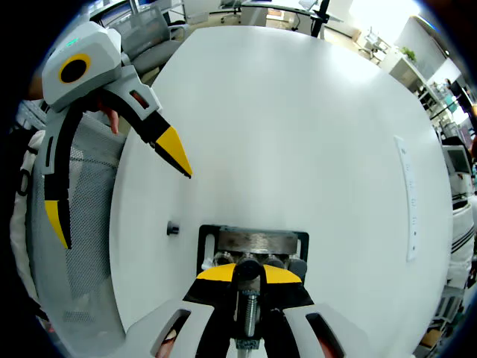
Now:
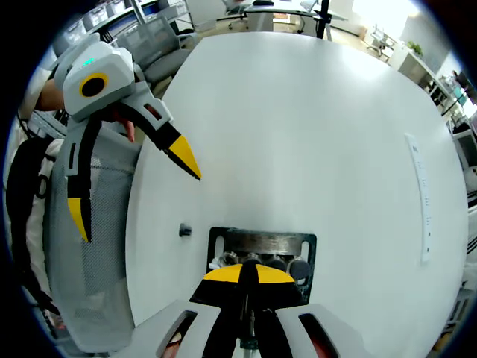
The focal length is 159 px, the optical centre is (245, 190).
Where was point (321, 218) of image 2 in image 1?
[312, 217]
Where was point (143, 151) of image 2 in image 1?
[127, 143]
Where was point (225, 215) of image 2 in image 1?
[215, 212]
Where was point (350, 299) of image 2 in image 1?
[341, 295]
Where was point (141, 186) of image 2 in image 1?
[126, 181]
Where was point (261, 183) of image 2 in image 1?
[253, 180]
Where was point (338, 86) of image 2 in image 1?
[331, 86]
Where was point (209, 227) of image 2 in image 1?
[199, 225]
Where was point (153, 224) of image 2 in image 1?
[139, 221]
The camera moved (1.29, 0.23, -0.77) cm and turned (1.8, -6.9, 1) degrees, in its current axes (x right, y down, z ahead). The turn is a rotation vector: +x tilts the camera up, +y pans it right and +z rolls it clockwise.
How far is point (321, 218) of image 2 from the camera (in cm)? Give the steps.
Match in image 1: (312, 217)
Lens distortion: too large to triangulate
Depth ≈ 19.4 cm
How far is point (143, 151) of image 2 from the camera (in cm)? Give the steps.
Match in image 1: (127, 143)
Lens distortion: too large to triangulate
Depth ≈ 24.8 cm
